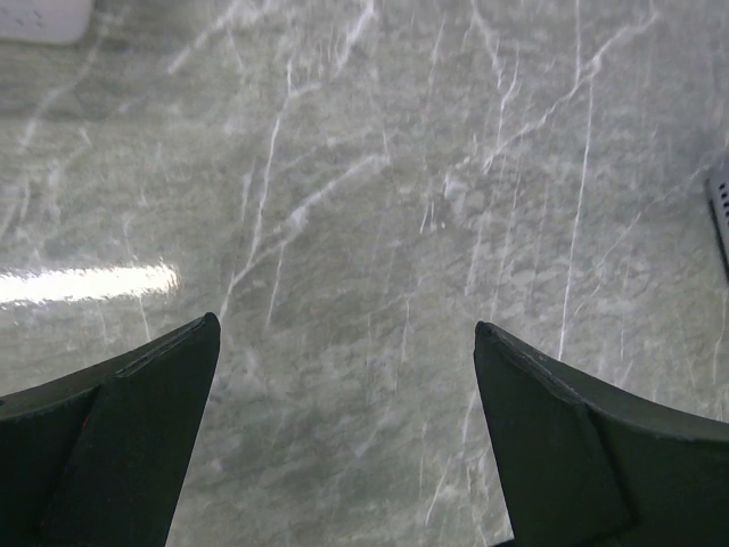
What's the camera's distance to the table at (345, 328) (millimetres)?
323 millimetres
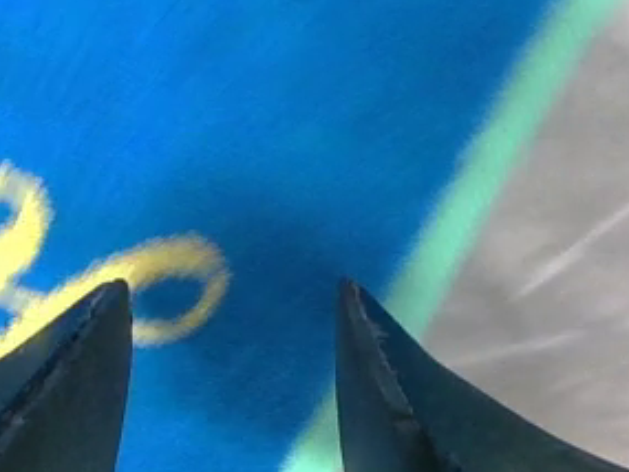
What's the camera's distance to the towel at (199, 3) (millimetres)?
134 millimetres
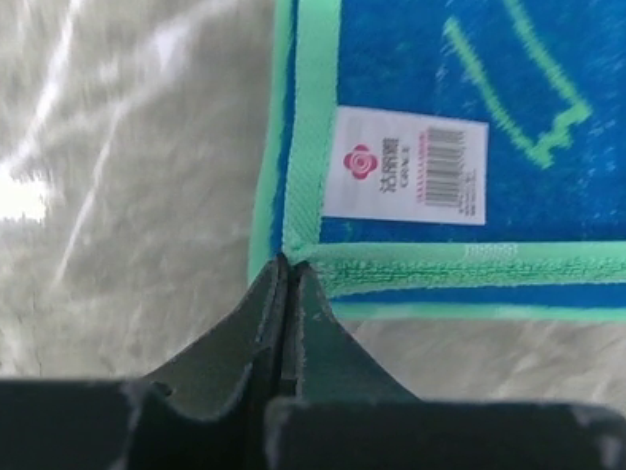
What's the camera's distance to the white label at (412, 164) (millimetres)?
200 millimetres
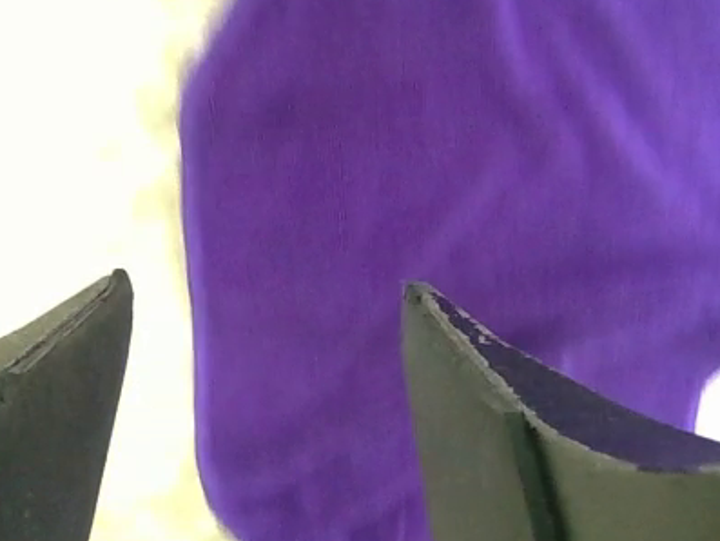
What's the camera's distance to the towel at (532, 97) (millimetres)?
280 millimetres
